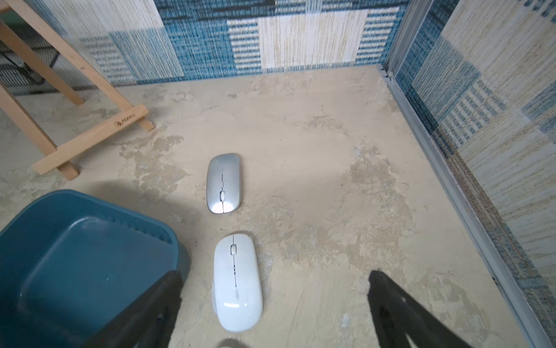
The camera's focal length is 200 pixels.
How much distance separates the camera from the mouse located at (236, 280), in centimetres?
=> Somewhere near 24.8 cm.
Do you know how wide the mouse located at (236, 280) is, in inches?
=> I'd put it at 2.4 in.
